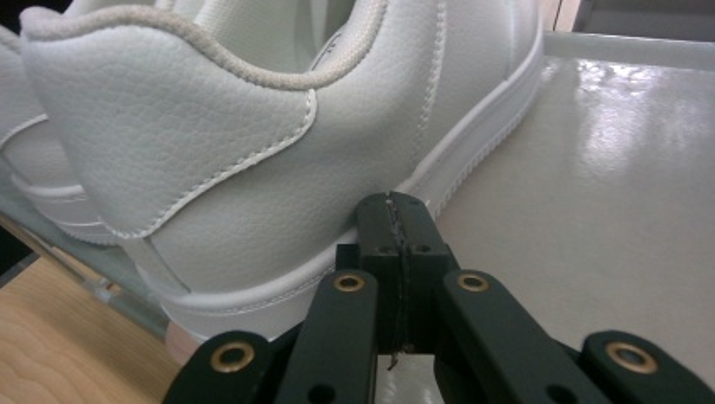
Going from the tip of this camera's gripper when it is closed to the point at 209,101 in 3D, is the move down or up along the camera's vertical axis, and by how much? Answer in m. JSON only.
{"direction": "up", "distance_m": 0.026}

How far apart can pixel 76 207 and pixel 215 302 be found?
0.091 meters

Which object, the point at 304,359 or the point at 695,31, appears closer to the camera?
the point at 304,359

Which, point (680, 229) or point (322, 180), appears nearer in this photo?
point (322, 180)

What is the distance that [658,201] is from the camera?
0.161 meters

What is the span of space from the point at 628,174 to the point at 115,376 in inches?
16.08

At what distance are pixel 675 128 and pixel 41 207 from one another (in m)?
0.295

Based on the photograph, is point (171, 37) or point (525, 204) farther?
point (525, 204)

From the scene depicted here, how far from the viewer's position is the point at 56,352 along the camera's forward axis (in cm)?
34.4

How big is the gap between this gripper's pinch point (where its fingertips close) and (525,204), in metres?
0.095

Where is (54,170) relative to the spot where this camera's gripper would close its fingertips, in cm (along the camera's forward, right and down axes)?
(2.4, -12.2, -1.8)

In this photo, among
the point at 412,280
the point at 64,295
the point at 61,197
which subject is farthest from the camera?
the point at 64,295

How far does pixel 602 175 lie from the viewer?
0.175 meters

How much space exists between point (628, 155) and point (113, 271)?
9.58 inches

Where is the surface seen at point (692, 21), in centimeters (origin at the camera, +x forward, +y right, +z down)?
(124.3, 114.0, -61.4)

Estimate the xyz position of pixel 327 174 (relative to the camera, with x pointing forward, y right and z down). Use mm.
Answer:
(91, -7, -7)

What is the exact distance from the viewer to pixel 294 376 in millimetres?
51

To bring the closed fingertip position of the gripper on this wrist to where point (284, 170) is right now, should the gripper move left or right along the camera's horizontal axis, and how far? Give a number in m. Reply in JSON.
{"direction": "left", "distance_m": 0.026}

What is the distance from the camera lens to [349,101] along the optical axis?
0.085 m

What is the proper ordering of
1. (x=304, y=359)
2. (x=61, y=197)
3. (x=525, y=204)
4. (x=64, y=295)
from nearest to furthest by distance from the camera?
1. (x=304, y=359)
2. (x=61, y=197)
3. (x=525, y=204)
4. (x=64, y=295)

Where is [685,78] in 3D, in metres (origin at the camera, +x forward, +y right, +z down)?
(0.200, 0.181, -0.068)

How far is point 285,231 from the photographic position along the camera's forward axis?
0.093 metres

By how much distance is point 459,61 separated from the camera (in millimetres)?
132

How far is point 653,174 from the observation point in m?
0.169

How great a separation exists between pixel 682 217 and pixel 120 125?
0.203 metres

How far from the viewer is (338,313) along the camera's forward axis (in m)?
0.063

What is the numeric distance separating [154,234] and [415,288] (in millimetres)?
66
